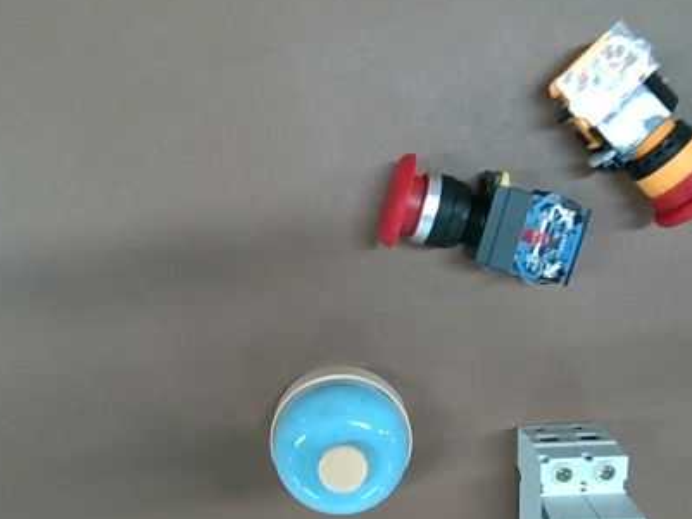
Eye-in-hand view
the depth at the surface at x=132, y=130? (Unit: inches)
It's 11 inches away.
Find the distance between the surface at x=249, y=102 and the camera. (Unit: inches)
The surface at x=249, y=102 sits about 11 inches away.
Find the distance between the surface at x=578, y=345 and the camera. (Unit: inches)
Close to 12 inches.
